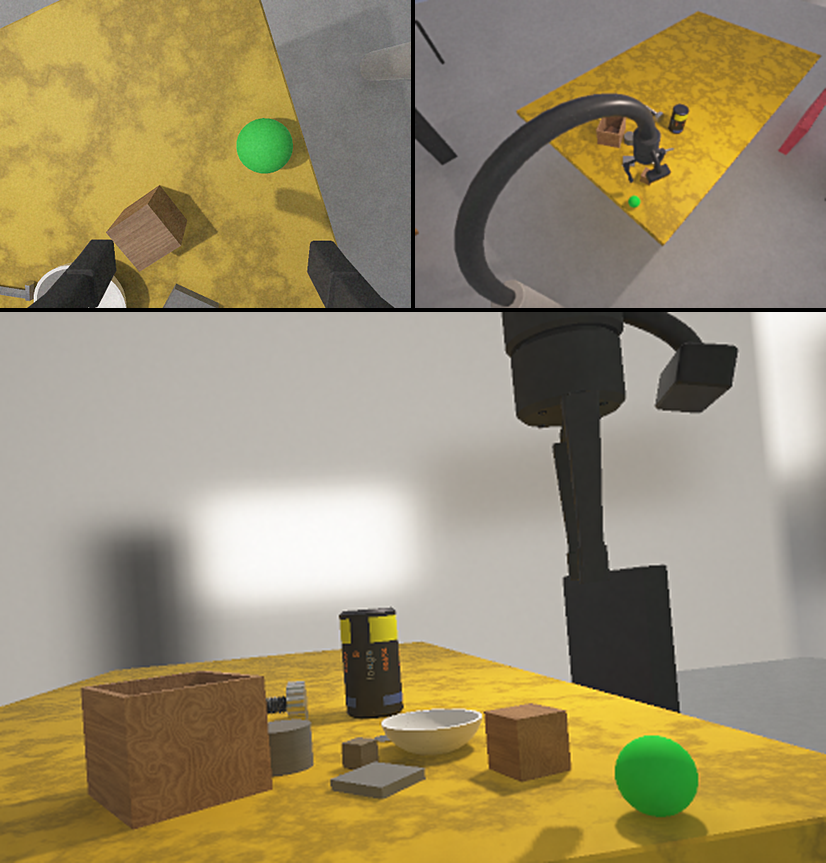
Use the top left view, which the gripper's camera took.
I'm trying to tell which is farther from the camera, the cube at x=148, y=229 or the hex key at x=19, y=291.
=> The hex key.
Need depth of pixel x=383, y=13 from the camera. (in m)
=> 0.822 m.
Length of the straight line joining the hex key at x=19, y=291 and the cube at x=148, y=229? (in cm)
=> 17.7 cm.
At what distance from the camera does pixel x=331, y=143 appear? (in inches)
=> 36.3 in.
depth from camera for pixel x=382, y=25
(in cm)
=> 83.1 cm.
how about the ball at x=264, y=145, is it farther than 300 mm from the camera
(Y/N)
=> N.
